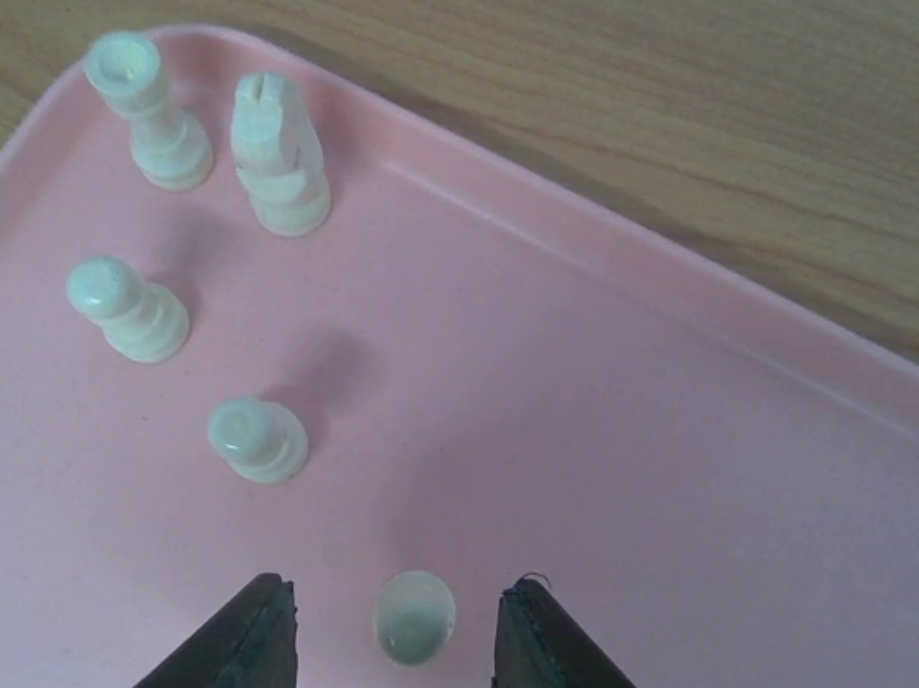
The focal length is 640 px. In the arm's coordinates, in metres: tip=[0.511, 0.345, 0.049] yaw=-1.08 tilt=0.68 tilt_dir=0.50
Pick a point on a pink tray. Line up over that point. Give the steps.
Pink tray: at (531, 385)
Going straight down, the gripper lands at: (404, 602)
Offset right in the picture ≈ 0.025 m
Offset up in the picture ≈ 0.041 m
Picture right, in the arm's axes = (cos(yaw), sin(yaw)) = (cos(-1.08), sin(-1.08)) = (0.471, -0.882)
Picture up, in the arm's axes = (-sin(yaw), cos(yaw)) = (0.882, 0.471)
Move = offset right * picture right + offset up * picture up = 0.025 * (0.471, -0.882) + 0.041 * (0.882, 0.471) = (0.048, -0.003) m
Goal = tip + move = (0.511, 0.345) + (0.048, -0.003) = (0.559, 0.342) m
Distance to move = sqrt(0.048^2 + (-0.003)^2) = 0.048 m
Lined up before the move (within 0.02 m)? 0.048 >= 0.02, so no
